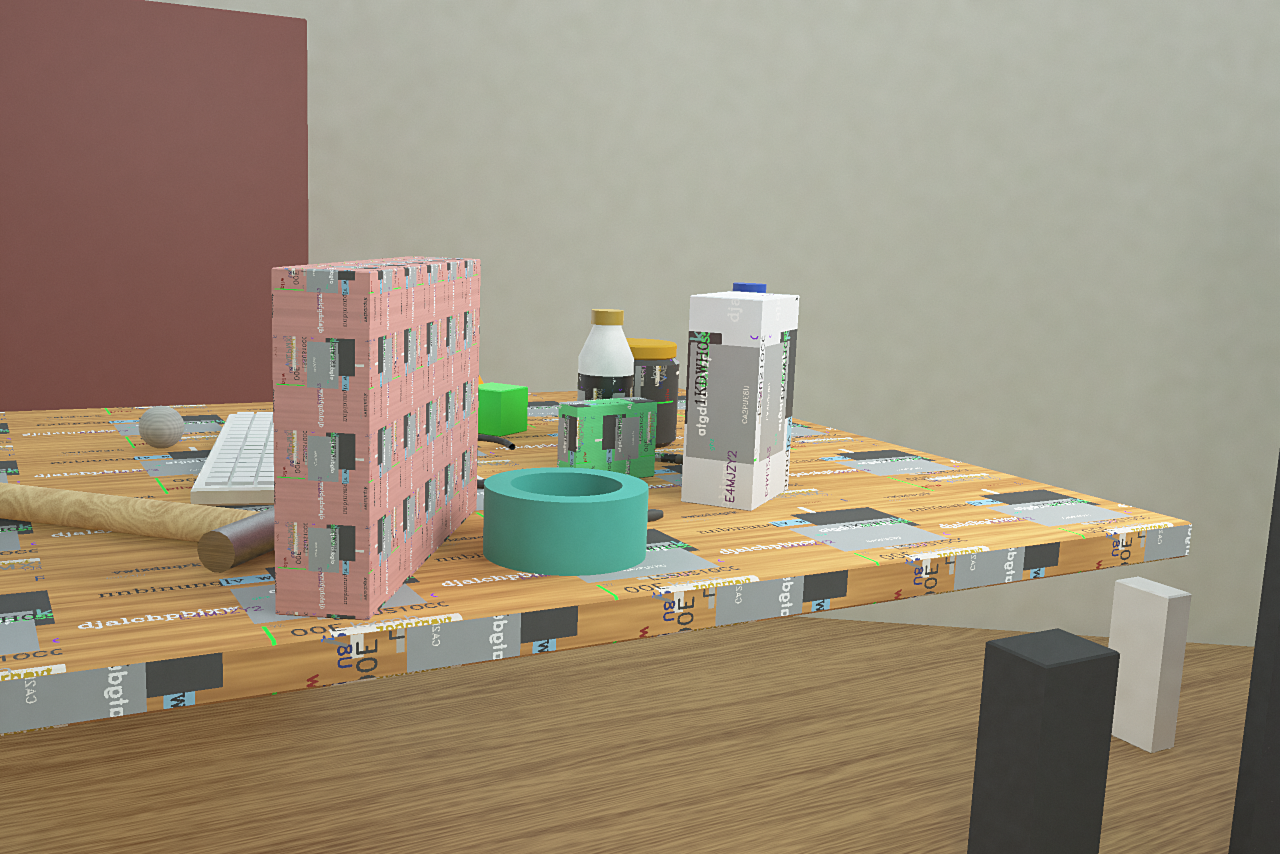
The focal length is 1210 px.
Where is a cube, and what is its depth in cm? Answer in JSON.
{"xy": [502, 409], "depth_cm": 125.5}
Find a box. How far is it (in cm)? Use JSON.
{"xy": [370, 425], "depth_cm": 65.6}
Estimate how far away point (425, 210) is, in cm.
345.3
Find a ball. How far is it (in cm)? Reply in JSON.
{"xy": [161, 427], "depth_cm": 111.0}
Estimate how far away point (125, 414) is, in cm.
130.6
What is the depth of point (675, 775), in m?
2.486
